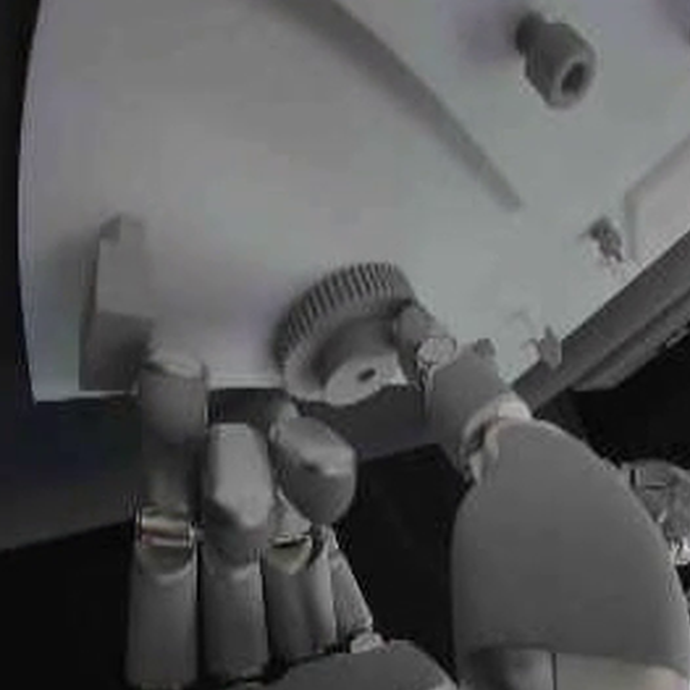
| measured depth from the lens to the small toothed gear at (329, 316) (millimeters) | 115 |
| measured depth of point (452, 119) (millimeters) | 89 |
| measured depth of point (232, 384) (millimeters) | 139 |
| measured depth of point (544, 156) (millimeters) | 99 |
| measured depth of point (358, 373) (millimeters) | 130 |
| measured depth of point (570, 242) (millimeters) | 170 |
